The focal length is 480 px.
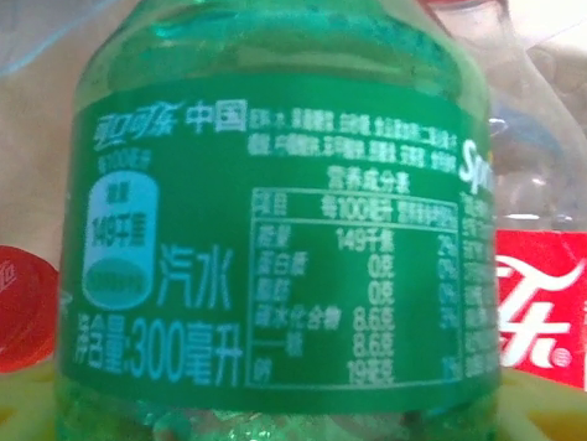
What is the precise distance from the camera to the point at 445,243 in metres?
0.063

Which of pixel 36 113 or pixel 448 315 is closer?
pixel 448 315

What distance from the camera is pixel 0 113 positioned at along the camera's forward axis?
0.120 metres

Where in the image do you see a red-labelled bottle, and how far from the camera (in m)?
(546, 288), 0.099 m

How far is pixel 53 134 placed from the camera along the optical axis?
0.457 ft

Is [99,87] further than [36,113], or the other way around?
[36,113]

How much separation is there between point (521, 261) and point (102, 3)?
115 mm

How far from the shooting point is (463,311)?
0.065m

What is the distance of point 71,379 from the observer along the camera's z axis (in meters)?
0.063

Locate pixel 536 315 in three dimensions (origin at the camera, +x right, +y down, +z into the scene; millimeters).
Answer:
(48, 19, 98)

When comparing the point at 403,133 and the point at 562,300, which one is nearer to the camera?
the point at 403,133

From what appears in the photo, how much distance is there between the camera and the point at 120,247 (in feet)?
0.193

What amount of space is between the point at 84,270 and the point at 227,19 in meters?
0.038

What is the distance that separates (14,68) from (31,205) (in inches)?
1.74

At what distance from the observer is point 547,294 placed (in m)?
0.098

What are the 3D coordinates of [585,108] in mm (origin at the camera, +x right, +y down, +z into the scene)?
(89, -34, 151)

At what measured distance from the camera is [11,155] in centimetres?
13.0

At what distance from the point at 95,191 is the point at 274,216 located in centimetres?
2.5
